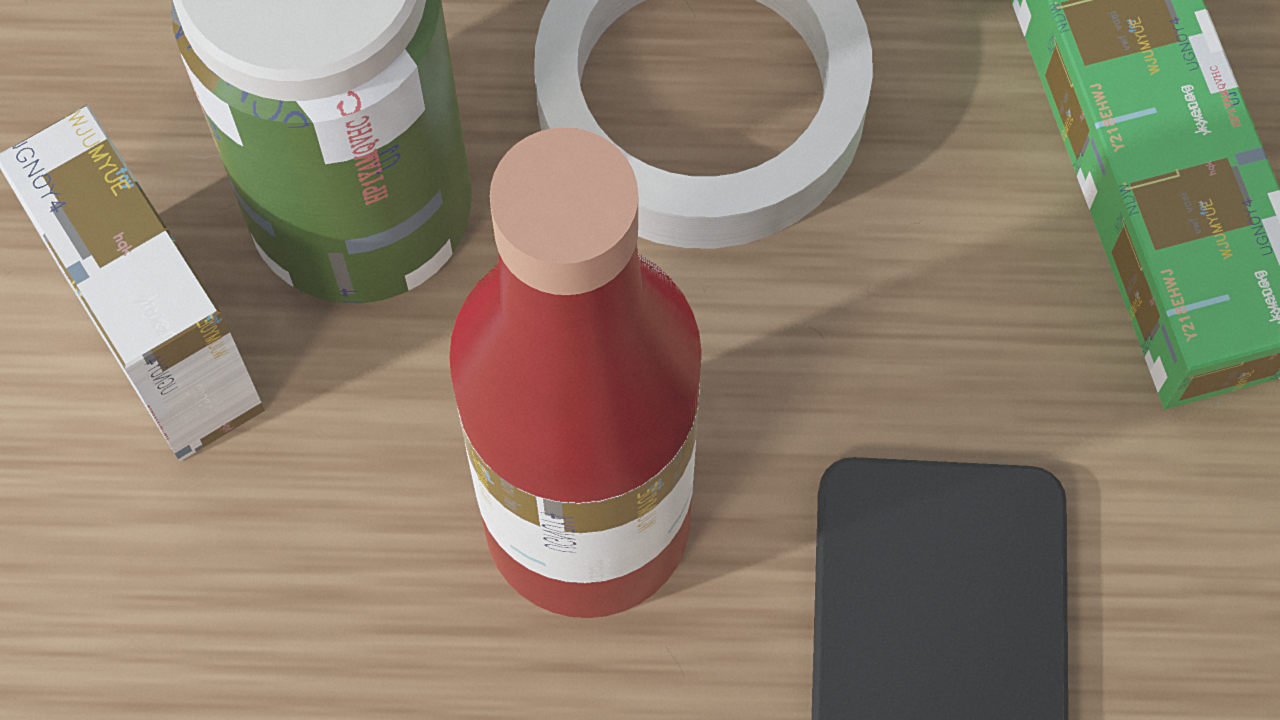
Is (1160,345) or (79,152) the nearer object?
(79,152)

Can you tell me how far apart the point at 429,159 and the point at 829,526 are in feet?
0.51

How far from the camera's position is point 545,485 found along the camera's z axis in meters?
0.58

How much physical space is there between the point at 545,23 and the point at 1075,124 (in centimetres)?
16.3

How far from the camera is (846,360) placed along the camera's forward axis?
72.3 cm

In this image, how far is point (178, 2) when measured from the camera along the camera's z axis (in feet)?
1.96

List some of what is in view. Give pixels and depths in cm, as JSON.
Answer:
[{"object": "bottle", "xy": [577, 384], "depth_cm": 54.1}]

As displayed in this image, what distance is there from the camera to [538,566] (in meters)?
0.65

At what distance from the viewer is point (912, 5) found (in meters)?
0.76

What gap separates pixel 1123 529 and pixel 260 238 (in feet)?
0.87

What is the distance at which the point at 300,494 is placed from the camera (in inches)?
27.91

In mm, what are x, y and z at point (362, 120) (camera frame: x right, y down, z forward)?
(-70, -61, 613)

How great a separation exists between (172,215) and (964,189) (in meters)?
0.24

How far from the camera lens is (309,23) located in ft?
1.95

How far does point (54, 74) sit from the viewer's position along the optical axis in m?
0.76

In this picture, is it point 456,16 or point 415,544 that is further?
point 456,16

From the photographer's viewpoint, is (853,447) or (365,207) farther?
(853,447)

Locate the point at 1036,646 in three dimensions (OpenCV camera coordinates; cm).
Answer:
(11.2, 8.1, 68.5)
